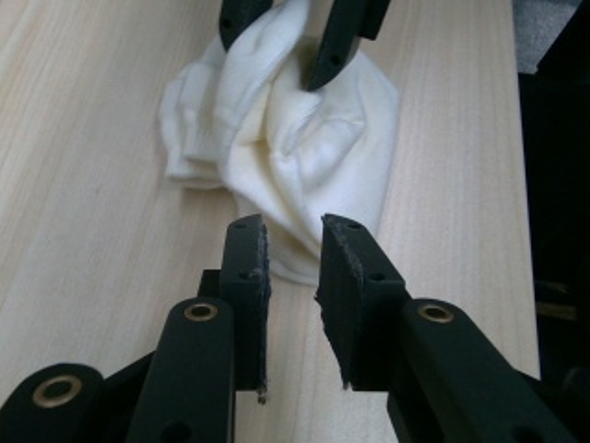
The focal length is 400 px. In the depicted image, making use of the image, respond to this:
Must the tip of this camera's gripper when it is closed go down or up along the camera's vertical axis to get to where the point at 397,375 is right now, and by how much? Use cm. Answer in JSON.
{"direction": "down", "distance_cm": 2.1}

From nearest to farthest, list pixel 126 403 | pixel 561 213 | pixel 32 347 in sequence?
pixel 126 403, pixel 32 347, pixel 561 213

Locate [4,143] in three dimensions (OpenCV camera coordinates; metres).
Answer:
(-0.114, -0.031, 0.146)

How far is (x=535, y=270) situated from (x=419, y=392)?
0.863 feet

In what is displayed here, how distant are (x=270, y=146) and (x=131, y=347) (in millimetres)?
83

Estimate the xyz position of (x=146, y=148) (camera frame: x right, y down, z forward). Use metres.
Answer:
(-0.059, -0.029, 0.155)

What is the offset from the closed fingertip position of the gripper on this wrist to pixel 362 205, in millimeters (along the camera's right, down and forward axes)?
(23, -13, 21)

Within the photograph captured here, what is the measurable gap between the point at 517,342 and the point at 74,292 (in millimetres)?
159

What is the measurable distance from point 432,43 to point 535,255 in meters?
0.17

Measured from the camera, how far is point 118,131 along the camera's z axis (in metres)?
0.16

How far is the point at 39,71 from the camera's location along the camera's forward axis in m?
0.16

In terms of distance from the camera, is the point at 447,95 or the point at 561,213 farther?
the point at 561,213

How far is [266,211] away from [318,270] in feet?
0.13

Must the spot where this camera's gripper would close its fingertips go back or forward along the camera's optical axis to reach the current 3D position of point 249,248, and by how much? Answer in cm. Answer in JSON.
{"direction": "back", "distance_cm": 3.4}

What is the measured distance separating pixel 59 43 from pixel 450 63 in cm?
17.7

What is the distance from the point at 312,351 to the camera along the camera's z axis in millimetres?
139

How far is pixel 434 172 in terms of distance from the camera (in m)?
0.17

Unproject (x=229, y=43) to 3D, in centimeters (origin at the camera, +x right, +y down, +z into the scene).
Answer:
(-2.1, -5.6, 12.4)

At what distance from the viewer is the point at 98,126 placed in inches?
6.10

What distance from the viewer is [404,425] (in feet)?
0.23

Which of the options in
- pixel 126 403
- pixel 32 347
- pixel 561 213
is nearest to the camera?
pixel 126 403

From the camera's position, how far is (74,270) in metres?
0.14

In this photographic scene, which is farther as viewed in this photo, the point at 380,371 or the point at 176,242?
the point at 176,242

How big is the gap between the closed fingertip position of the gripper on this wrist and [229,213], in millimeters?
46

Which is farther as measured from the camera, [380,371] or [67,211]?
[67,211]

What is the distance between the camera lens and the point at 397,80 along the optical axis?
0.18 metres

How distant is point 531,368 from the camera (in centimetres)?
14.9
